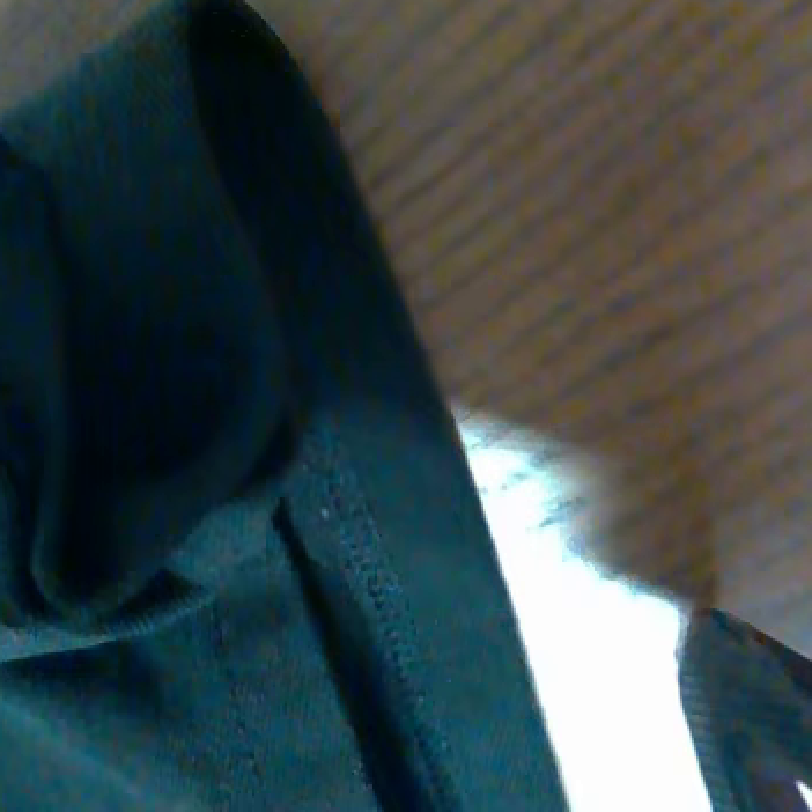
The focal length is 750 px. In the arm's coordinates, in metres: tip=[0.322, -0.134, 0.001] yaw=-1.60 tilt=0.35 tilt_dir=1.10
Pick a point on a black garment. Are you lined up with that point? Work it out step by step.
Black garment: pixel (45, 396)
Spot straight below the gripper: (363, 606)
Gap right in the picture ≈ -0.050 m
Gap up in the picture ≈ 0.028 m
Picture right, in the arm's axes = (cos(yaw), sin(yaw)) = (cos(-1.60), sin(-1.60)) = (-0.029, -1.000)
Picture up, in the arm's axes = (-sin(yaw), cos(yaw)) = (1.000, -0.029)
Move = gap right * picture right + gap up * picture up = -0.050 * (-0.029, -1.000) + 0.028 * (1.000, -0.029) = (0.029, 0.049) m
New position = tip + move = (0.322, -0.134) + (0.029, 0.049) = (0.351, -0.085) m
Distance to move = sqrt(0.029^2 + 0.049^2) = 0.057 m
Lined up (within 0.02 m)? 0.057 >= 0.02, so no
